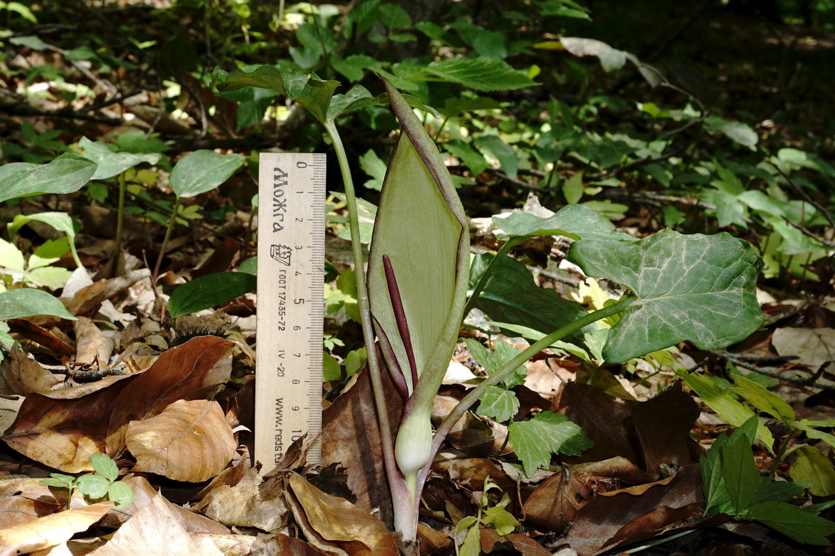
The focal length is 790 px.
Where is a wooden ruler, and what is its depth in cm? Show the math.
Pixel: (290, 303)
Opposite edges: (272, 468), (292, 153)
Size in pixels = sqrt((292 - 272)^2 + (468 - 153)^2) = 316 px
Actual size: about 11.9 cm
Depth = focal length * actual size / size in pixels = 790 * 11.9 / 316 = 29.8 cm
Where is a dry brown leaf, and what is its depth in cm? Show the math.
Pixel: (360, 441)
Opposite edges: (356, 373), (367, 510)
Size in pixels = sqrt((367 - 356)^2 + (510 - 373)^2) = 137 px
Actual size: about 5.2 cm
Depth = focal length * actual size / size in pixels = 790 * 5.2 / 137 = 30.0 cm
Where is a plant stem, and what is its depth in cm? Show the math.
Pixel: (368, 335)
Opposite edges: (331, 121), (405, 539)
Size in pixels = sqrt((405 - 331)^2 + (539 - 121)^2) = 424 px
Actual size: about 15.3 cm
Depth = focal length * actual size / size in pixels = 790 * 15.3 / 424 = 28.5 cm
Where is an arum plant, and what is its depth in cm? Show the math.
Pixel: (440, 288)
Opposite edges: (219, 87), (741, 338)
Size in pixels = sqrt((741 - 219)^2 + (338 - 87)^2) = 579 px
Actual size: about 20.5 cm
Depth = focal length * actual size / size in pixels = 790 * 20.5 / 579 = 28.0 cm
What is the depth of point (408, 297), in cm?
29.3
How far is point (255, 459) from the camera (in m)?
0.296
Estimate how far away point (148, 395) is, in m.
0.304
